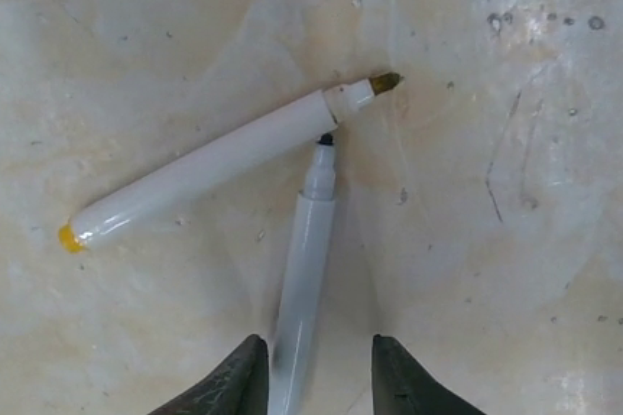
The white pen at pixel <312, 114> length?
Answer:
88 mm
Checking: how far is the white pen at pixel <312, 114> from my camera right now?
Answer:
125 mm
